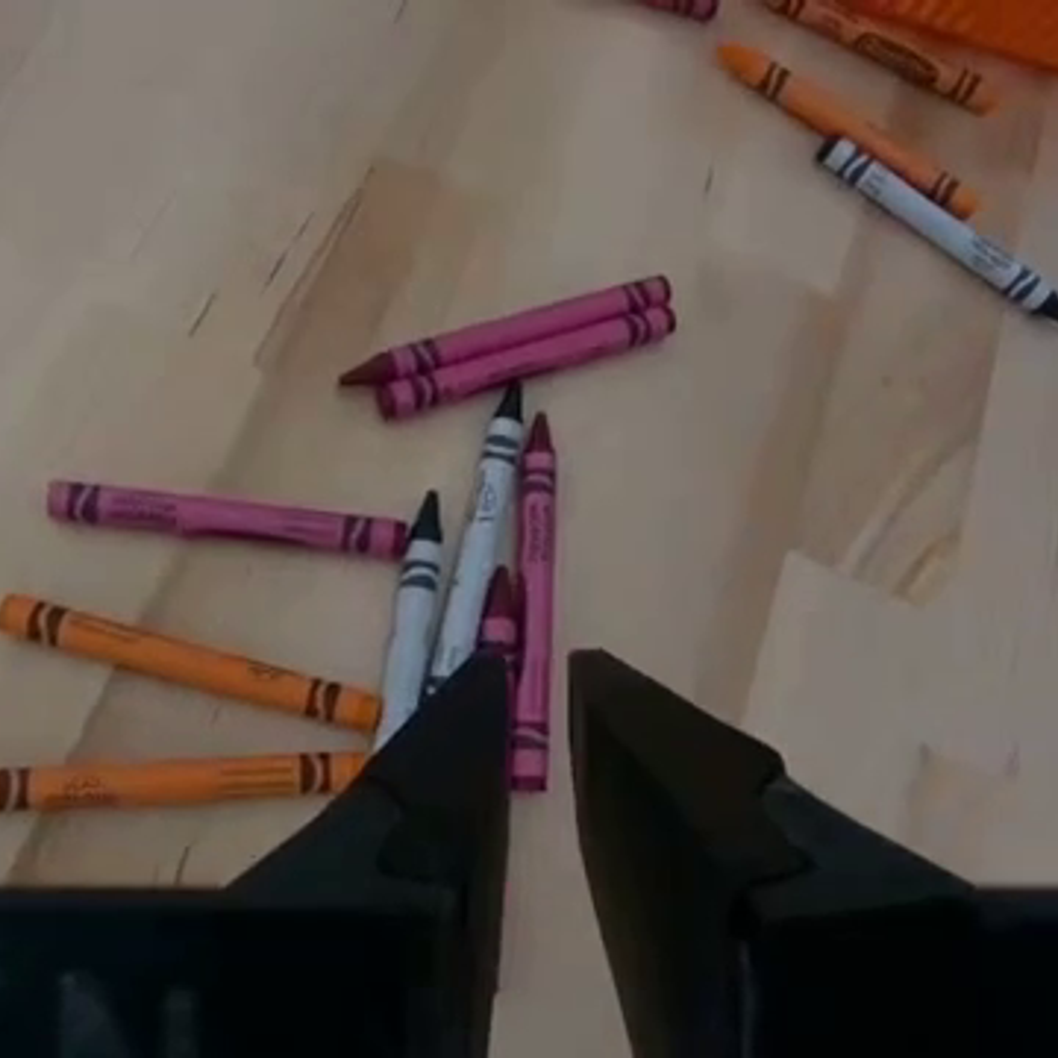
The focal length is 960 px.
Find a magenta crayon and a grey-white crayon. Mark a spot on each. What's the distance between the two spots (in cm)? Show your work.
Magenta crayon: pixel (454, 348), depth ≈ 23.8 cm
Grey-white crayon: pixel (415, 598), depth ≈ 21.6 cm
Difference across the image ≈ 6.1 cm
Depth difference = 23.8 − 21.6 = 2.2 cm
Distance = √(difference across the image² + depth difference²) = √(6.1² + 2.2²) = 6.5 cm
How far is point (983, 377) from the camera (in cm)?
27.3
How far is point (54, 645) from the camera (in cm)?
20.2
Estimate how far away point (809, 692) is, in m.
0.23
